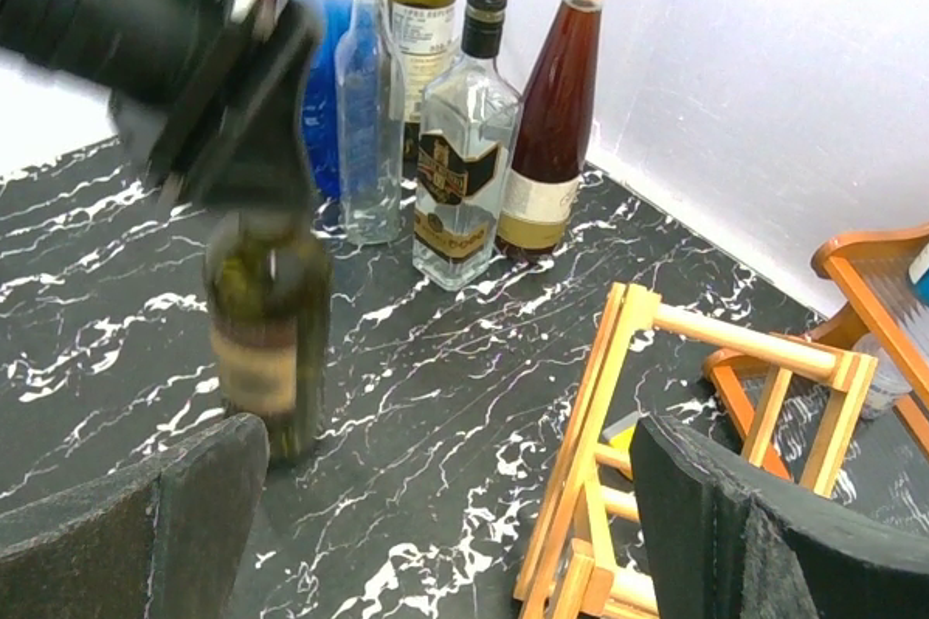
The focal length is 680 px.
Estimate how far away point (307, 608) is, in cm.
45.5
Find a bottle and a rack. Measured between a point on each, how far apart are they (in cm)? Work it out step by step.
Bottle: at (269, 335), depth ≈ 38.2 cm
Rack: at (742, 340), depth ≈ 34.8 cm
Difference in the image plane ≈ 25.6 cm
Depth difference = 38.2 - 34.8 = 3.4 cm
Total distance = sqrt(difference in the image plane^2 + depth difference^2) = sqrt(25.6^2 + 3.4^2) = 25.8 cm
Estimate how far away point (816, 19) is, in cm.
60.4
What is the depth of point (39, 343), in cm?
55.7
